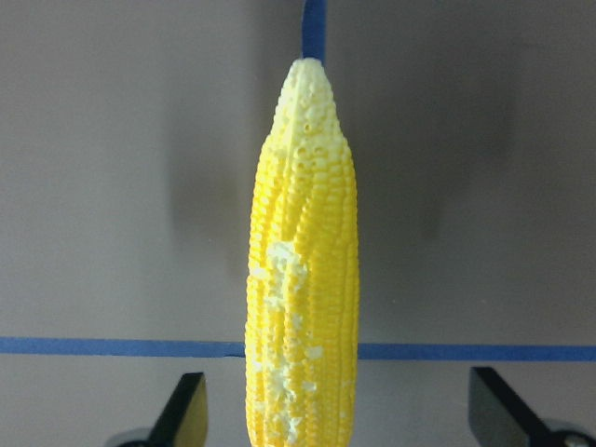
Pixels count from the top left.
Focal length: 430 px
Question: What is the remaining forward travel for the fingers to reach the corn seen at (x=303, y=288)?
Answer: 13 mm.

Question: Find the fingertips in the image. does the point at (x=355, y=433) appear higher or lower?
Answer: Lower.

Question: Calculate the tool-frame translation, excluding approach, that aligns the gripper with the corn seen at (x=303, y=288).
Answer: Left 12 mm and up 31 mm.

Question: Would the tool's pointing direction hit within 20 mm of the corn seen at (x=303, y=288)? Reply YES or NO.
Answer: NO.

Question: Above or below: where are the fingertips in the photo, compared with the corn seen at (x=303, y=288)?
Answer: Below.

